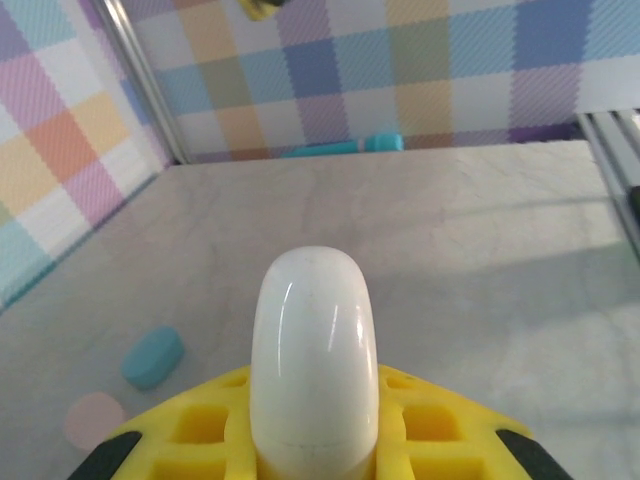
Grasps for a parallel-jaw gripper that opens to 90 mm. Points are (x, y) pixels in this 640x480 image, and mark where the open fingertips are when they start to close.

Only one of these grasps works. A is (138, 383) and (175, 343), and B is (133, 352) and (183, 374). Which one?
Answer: B

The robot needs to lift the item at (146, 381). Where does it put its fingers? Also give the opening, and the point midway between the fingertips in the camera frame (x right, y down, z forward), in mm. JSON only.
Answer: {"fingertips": [[125, 399], [185, 330]], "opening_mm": 81, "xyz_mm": [-149, 116, 372]}

